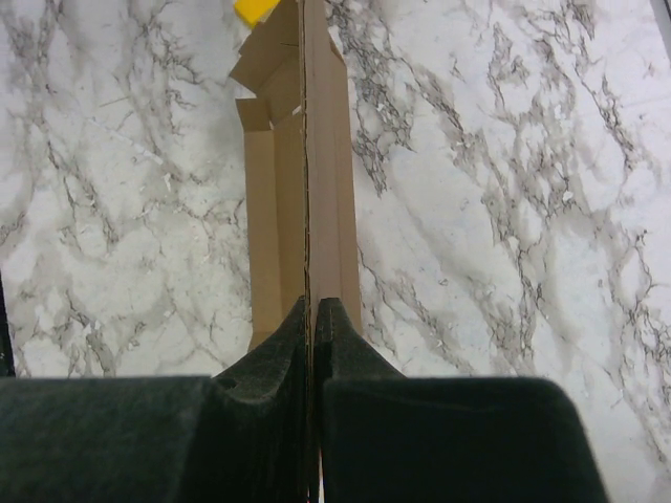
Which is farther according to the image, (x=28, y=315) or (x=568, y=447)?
(x=28, y=315)

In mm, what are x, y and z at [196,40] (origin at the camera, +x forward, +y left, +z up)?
(419, 145, 219)

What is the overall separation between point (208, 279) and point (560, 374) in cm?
34.7

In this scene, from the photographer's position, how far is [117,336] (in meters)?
0.39

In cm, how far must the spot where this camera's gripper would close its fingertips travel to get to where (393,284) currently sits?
25.4

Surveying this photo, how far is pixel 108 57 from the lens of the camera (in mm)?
418

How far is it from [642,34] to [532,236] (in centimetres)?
24.6

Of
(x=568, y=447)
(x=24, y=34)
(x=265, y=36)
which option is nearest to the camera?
(x=568, y=447)

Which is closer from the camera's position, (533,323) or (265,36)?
(265,36)

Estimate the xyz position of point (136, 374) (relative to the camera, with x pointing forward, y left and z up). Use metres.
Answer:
(0.391, 0.191, -0.116)

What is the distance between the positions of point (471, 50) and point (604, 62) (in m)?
0.14

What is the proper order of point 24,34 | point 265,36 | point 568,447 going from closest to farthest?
point 568,447, point 265,36, point 24,34

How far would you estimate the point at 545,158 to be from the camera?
1.340ft

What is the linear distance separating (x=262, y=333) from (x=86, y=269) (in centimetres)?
18.3

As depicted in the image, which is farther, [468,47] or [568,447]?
[468,47]

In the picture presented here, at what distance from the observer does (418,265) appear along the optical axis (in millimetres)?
397

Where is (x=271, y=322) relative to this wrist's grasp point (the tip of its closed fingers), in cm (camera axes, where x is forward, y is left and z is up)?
(23.5, 5.5, -4.6)

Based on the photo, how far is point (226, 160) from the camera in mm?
407

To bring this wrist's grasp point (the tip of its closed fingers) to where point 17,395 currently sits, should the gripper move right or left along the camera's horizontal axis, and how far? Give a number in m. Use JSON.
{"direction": "left", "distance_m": 0.019}

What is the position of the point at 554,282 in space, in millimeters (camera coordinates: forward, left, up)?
(396, -209, -28)

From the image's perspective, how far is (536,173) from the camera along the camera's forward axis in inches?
16.02

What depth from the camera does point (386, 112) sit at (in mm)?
412

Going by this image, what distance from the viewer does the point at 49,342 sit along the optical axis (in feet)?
1.27

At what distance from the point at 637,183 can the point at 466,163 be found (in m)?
0.17

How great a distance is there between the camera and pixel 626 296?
1.297 ft

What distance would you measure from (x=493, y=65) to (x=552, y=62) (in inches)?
2.41

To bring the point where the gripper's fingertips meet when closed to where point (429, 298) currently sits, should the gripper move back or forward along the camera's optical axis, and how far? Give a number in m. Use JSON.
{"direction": "forward", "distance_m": 0.245}
